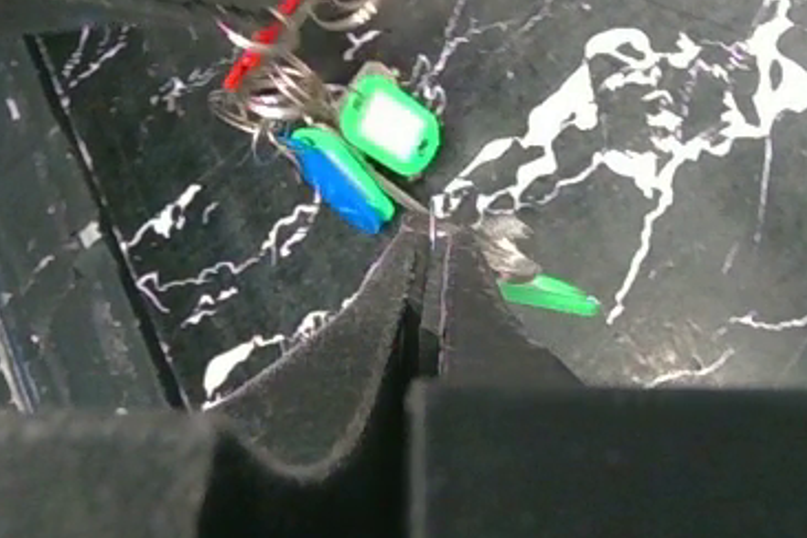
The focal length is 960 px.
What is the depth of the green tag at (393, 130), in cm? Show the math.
True size ≈ 3.4 cm
Edges: (349, 91), (430, 162)
Apparent size = √((430 - 349)² + (162 - 91)²) = 108 px
Distance from the camera = focal length × true size / apparent size = 960 × 3.4 / 108 = 30.2 cm
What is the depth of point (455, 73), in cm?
32.7
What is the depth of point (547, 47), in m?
0.314
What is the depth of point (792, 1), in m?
0.281
